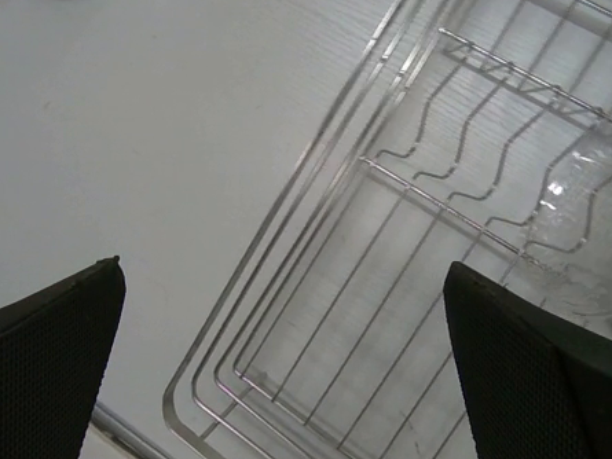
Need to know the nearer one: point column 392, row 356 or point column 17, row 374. point column 17, row 374
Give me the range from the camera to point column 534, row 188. 392 millimetres
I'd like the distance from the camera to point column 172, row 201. 462 millimetres
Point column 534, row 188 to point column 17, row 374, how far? 373 millimetres
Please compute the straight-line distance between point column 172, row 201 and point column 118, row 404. 187 millimetres
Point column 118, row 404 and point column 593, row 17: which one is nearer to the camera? point column 593, row 17
